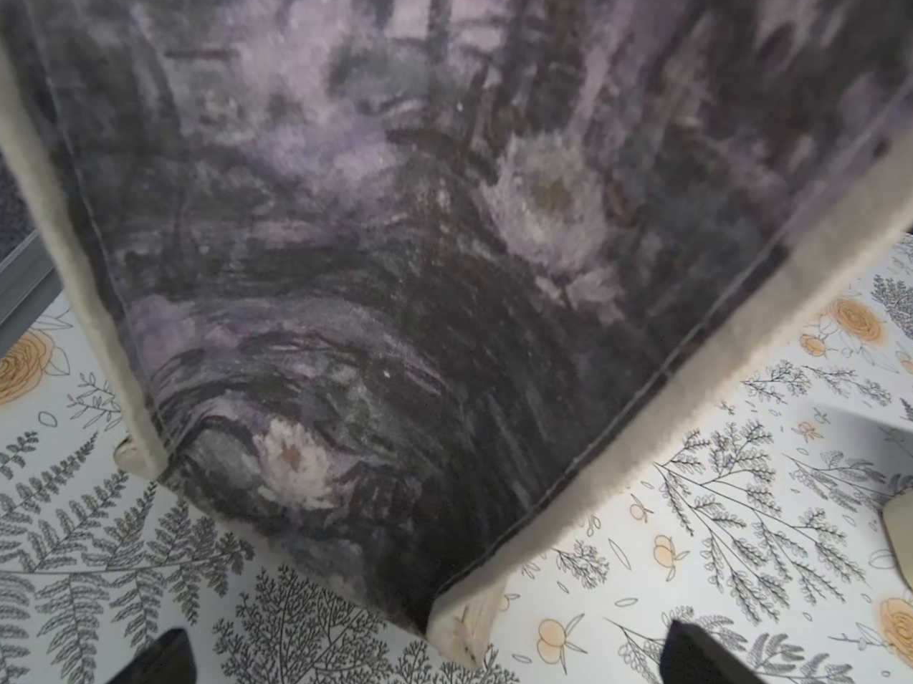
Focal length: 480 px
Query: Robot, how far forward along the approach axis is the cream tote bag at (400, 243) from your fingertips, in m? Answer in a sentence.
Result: The approach depth from the fingertips to the cream tote bag at (400, 243) is about 0.067 m.
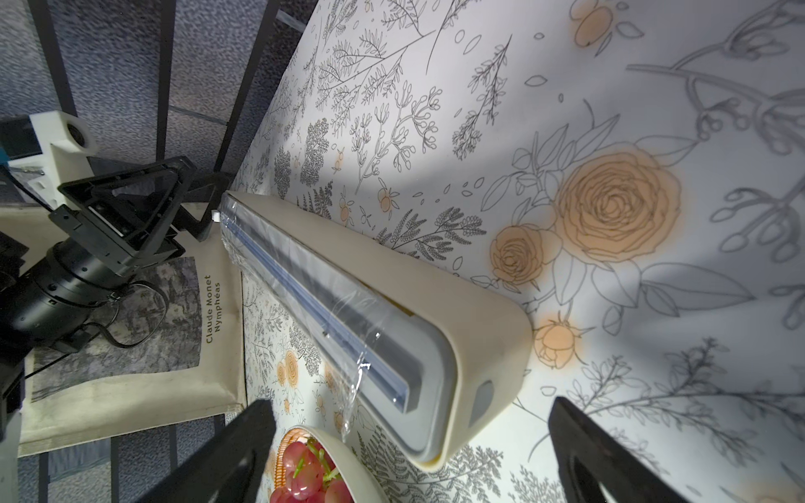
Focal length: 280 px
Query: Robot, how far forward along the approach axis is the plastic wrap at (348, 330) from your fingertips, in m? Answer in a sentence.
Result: The approach depth from the fingertips to the plastic wrap at (348, 330) is about 0.037 m.
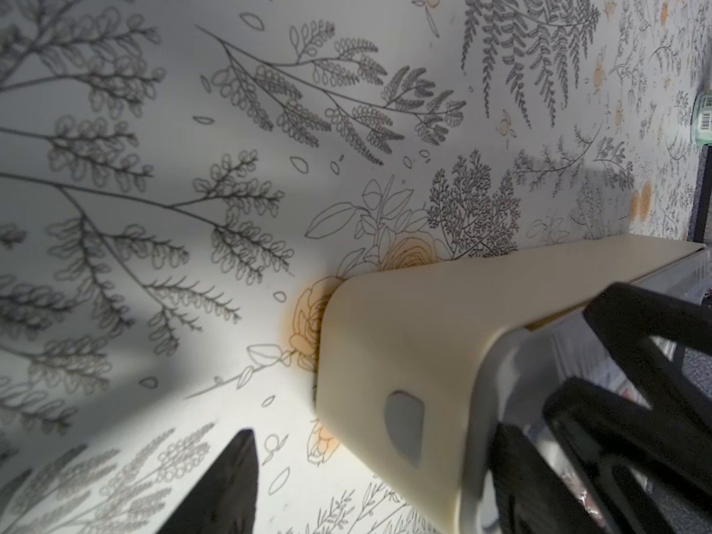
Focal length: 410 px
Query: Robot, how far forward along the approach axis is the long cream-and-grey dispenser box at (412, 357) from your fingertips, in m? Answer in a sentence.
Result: The approach depth from the fingertips to the long cream-and-grey dispenser box at (412, 357) is about 0.013 m.
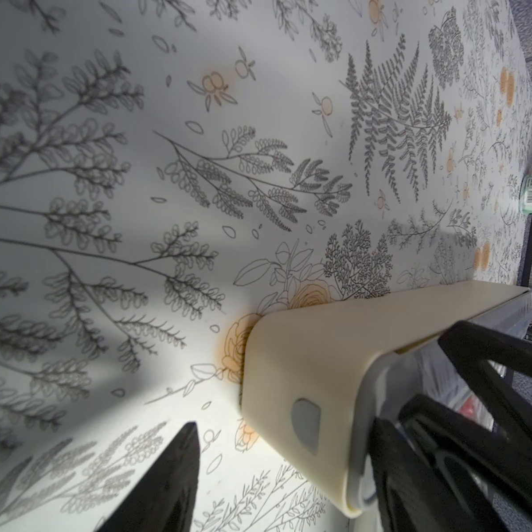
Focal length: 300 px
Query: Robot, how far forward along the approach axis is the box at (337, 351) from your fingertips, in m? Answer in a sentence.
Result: The approach depth from the fingertips to the box at (337, 351) is about 0.015 m.
